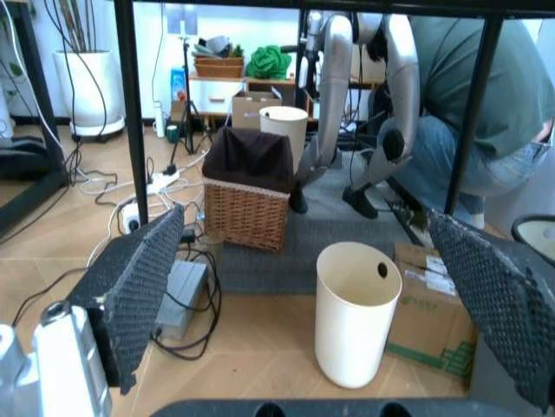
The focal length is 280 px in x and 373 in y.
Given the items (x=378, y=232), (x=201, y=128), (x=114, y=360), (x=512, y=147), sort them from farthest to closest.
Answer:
(x=201, y=128)
(x=378, y=232)
(x=512, y=147)
(x=114, y=360)

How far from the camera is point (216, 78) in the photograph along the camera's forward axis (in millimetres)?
2226

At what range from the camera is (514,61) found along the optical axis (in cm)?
93.7

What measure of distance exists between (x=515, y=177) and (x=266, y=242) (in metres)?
0.909

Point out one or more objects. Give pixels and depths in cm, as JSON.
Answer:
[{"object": "cream bin", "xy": [354, 307], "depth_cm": 67.5}]

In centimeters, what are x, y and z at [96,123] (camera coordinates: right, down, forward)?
(-139.4, -50.7, 216.9)

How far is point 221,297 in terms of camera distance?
1.054 meters

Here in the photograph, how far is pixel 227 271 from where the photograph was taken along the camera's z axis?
1.043 meters

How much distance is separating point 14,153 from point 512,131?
2352 millimetres

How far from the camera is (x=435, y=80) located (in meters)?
1.127

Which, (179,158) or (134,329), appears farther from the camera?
(179,158)

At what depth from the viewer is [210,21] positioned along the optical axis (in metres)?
2.383

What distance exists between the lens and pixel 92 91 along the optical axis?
209.0 centimetres

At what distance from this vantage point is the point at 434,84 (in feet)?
3.721

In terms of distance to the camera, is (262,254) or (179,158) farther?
(179,158)

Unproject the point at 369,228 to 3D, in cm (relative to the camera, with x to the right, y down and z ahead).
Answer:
(41.8, 6.0, 123.9)

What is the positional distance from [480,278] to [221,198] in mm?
947

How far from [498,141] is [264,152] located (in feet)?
2.977
